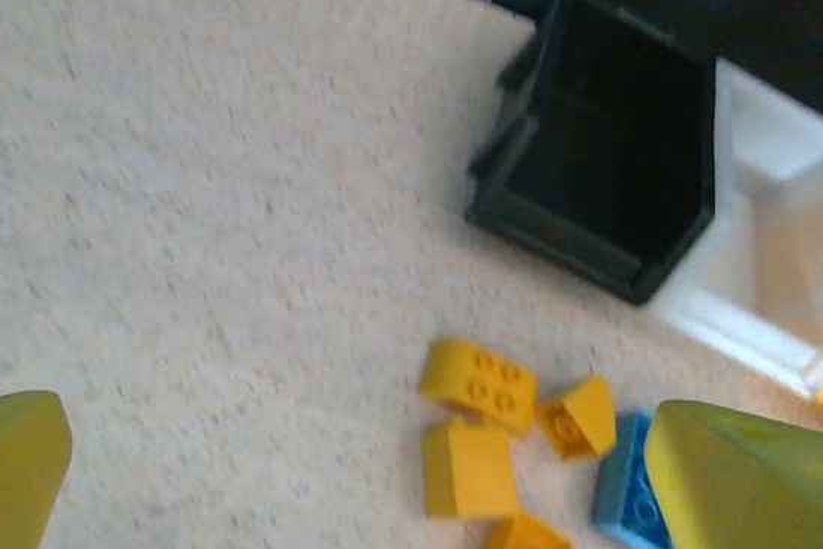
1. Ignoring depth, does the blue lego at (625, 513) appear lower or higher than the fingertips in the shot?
The blue lego at (625, 513) is lower in the shot.
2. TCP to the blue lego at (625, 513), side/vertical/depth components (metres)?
Travel 0.134 metres to the right, 0.190 metres down and 0.123 metres forward.
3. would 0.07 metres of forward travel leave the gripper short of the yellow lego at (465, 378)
Yes.
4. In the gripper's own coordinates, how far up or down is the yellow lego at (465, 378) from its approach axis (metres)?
The up/down offset of the yellow lego at (465, 378) from the tool axis, in the gripper frame, is 0.137 metres down.
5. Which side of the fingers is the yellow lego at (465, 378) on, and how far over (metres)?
0.056 metres to the right, roughly.
